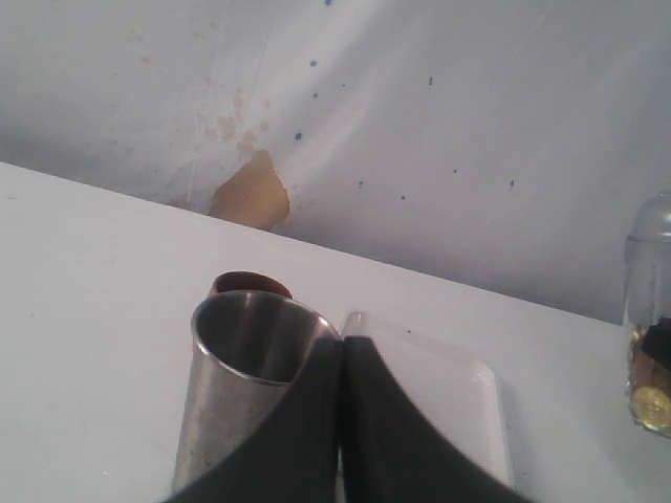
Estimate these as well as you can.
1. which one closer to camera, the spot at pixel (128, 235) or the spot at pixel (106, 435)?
spot at pixel (106, 435)
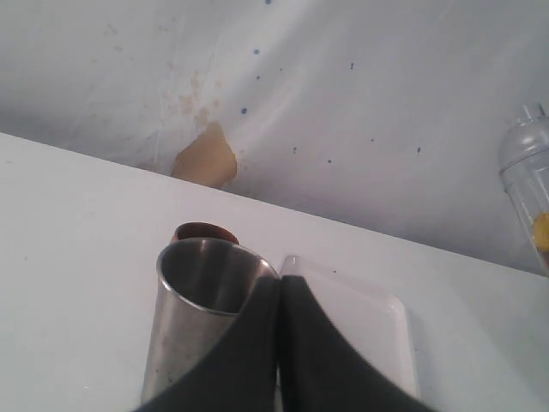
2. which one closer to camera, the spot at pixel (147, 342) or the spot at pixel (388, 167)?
spot at pixel (147, 342)
